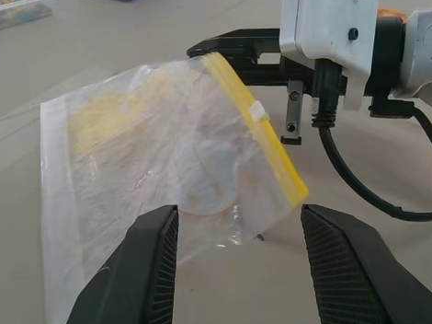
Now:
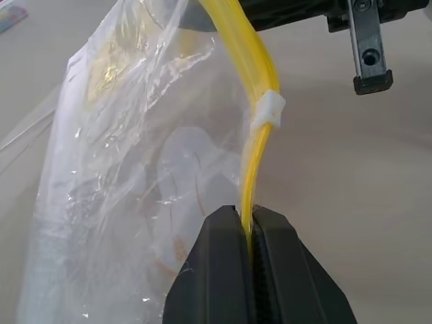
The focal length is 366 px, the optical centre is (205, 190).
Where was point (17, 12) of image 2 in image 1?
[42, 9]
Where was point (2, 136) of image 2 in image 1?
[15, 105]
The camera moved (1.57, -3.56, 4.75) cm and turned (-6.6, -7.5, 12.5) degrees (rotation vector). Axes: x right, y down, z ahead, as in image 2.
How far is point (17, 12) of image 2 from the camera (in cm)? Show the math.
Match in image 1: (42, 9)
Lens distortion: too large to triangulate
Depth by eye ~ 40.1 cm
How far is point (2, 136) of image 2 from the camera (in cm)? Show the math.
Match in image 1: (15, 105)
Lens distortion: small
With the camera's turn undone = (15, 105) rotated by (6.6, 7.5, -12.5) degrees = (50, 103)
Parallax in x = 50 - 2 = 48 px
Pixels from centre = 50 - 205 = -155 px
Depth = (focal length * move right - pixels from centre * move ahead) / parallax = (366 * 1.57 - (-155) * 4.75) / 48 = (574.62 - (-736.25)) / 48 = 1310.87 / 48 = 27.3 cm
